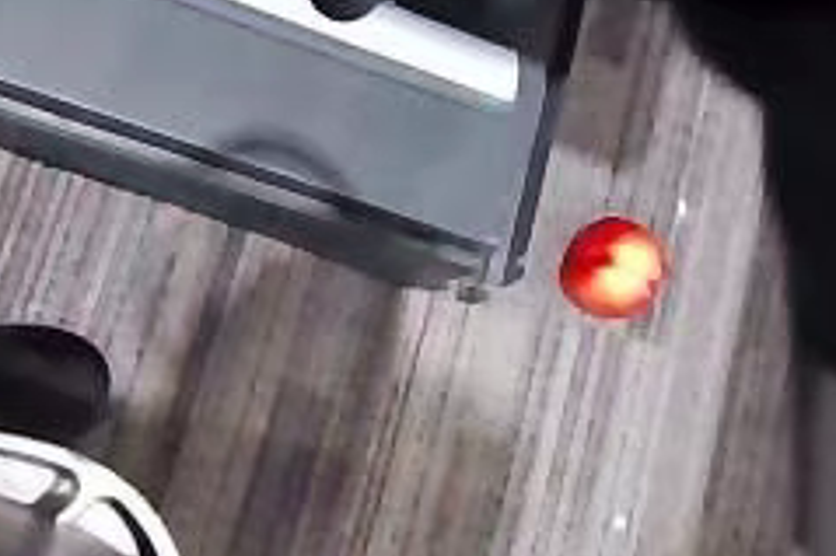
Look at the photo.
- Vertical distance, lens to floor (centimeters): 59.5
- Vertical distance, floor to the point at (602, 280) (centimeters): 4.1
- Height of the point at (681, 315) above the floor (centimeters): 0.0
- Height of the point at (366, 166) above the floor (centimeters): 13.4
